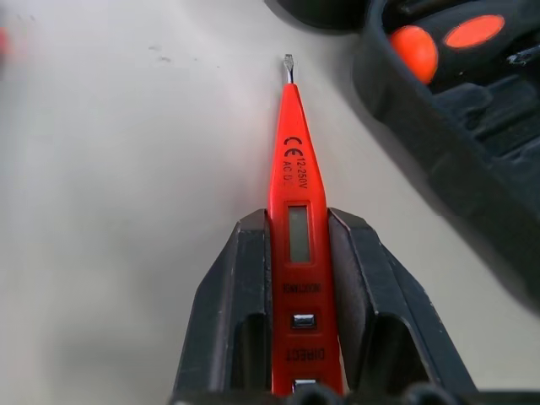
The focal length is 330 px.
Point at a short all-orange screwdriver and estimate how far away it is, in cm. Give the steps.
Location: (292, 160)
Edge pixels: (301, 103), (308, 379)
Size in pixels = sqrt((308 - 301)^2 + (379 - 103)^2) = 276 px
Physical size ≈ 8.1 cm
Depth = focal length * physical size / size in pixels = 330 * 8.1 / 276 = 9.7 cm
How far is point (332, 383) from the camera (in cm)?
7.6
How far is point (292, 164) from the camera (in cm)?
9.8
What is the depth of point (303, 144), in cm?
10.1
